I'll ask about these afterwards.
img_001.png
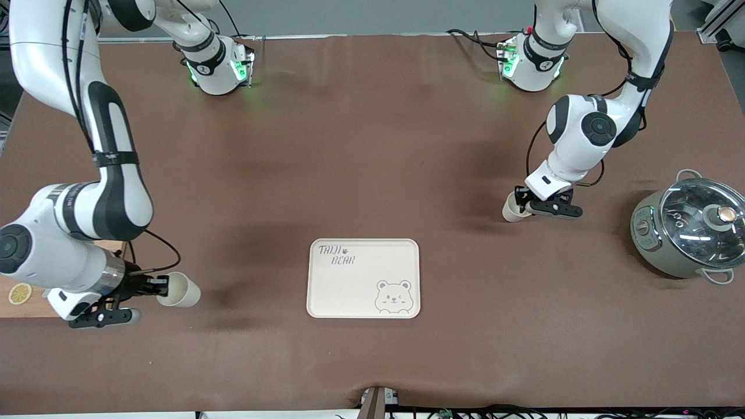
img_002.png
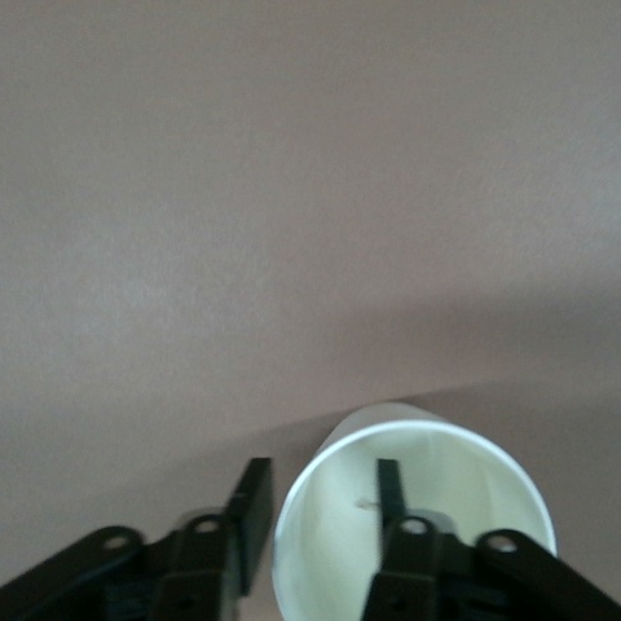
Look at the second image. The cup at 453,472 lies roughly 5.9 centimetres from the fingertips.
